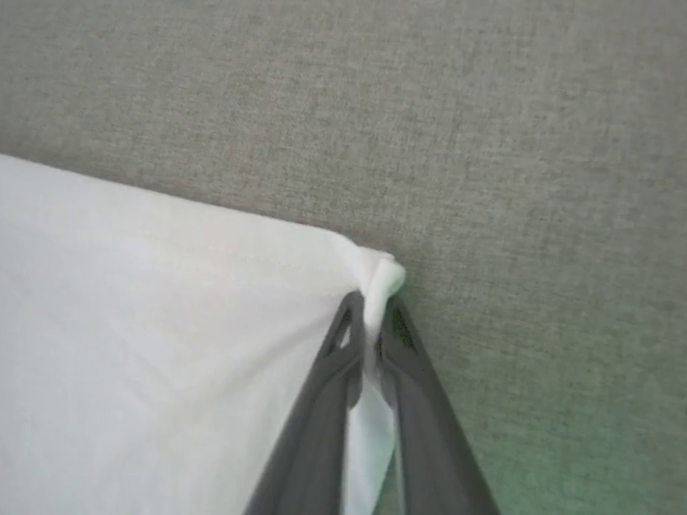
Q: Which sits further from the lens, the point at (647, 182) or the point at (232, 163)?
A: It would be the point at (232, 163).
Q: Which sits further from the lens, the point at (21, 310) or the point at (567, 265)?
A: It would be the point at (21, 310).
Q: Which sits further from the lens, the point at (61, 257) or the point at (592, 423)?
A: It would be the point at (61, 257).
Q: Estimate the distance between the camera and the point at (592, 128). No need to be exact.
A: About 4 inches from the camera.
